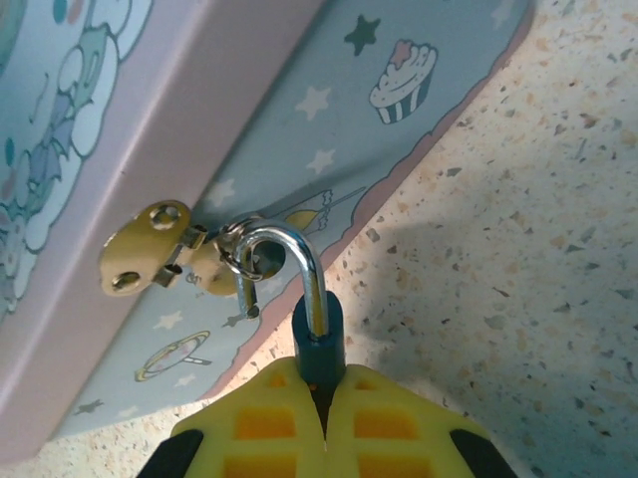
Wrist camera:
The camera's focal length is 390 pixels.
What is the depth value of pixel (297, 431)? Approx. 2.5 inches
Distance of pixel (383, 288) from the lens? Approx. 4.4 inches
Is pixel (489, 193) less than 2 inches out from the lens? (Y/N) N
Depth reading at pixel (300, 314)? Approx. 3.4 inches
